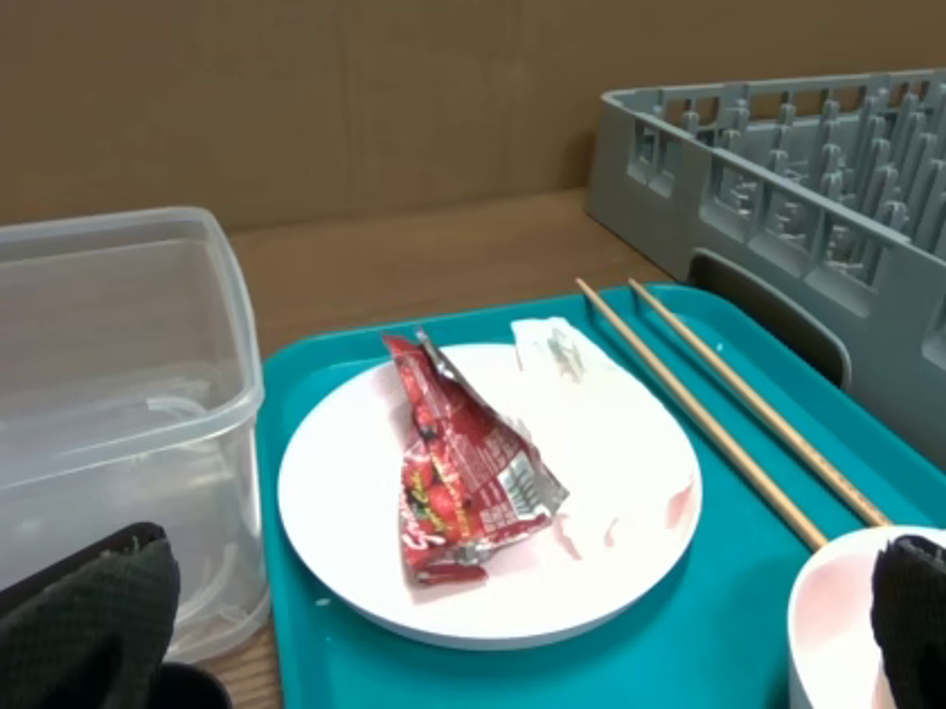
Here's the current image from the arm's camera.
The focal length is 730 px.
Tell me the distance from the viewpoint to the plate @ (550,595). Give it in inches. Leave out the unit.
11.3
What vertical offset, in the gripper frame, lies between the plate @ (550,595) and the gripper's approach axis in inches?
6.1 down
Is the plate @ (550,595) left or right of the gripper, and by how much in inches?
0.3 to the right
